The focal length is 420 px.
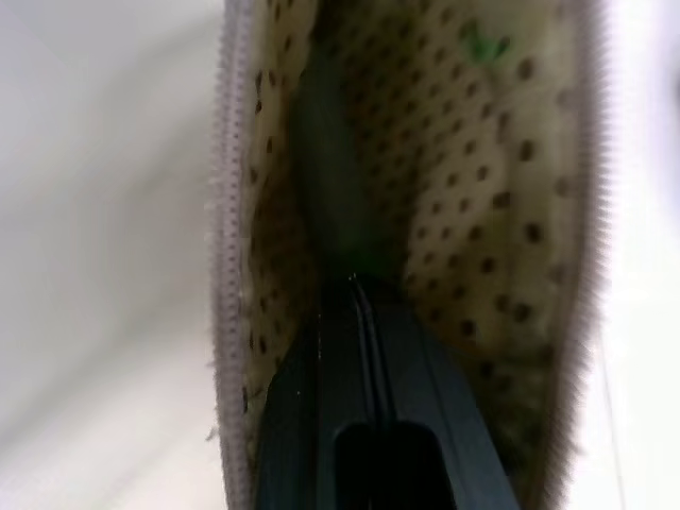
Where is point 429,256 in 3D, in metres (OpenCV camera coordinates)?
(0.022, 0.001, 0.098)

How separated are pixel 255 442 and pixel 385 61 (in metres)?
0.101

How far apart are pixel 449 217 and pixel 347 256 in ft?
0.089

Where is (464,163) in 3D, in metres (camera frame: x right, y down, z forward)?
(0.029, -0.020, 0.093)

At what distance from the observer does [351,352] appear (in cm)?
6.5

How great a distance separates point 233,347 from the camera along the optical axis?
6.6cm

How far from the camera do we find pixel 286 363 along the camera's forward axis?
0.215 feet

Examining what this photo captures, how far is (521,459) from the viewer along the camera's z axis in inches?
2.59

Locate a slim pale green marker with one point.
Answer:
(330, 180)

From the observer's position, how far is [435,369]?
6.4 cm

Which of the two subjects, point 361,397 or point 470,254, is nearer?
point 361,397

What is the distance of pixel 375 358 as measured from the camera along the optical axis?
65mm

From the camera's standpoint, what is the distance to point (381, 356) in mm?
65

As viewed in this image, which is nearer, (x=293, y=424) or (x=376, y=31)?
(x=293, y=424)

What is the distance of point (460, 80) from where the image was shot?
96 mm

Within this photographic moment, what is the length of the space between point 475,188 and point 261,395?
5.9 cm
